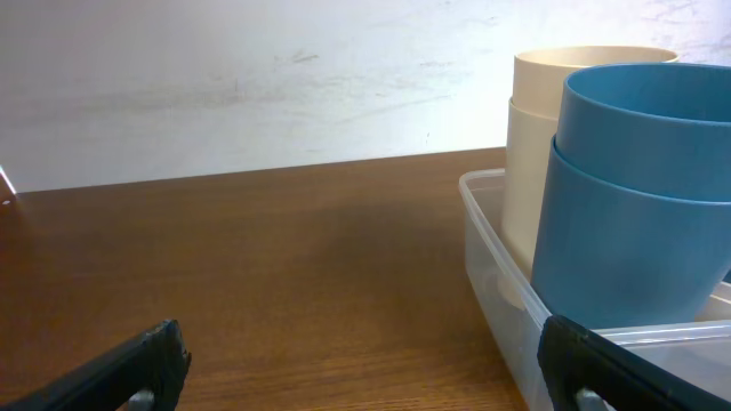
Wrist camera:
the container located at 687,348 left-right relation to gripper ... right
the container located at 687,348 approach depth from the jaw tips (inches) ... 2.2
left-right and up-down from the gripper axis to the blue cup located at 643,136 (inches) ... right 4.1, then up 1.4
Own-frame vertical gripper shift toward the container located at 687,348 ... down
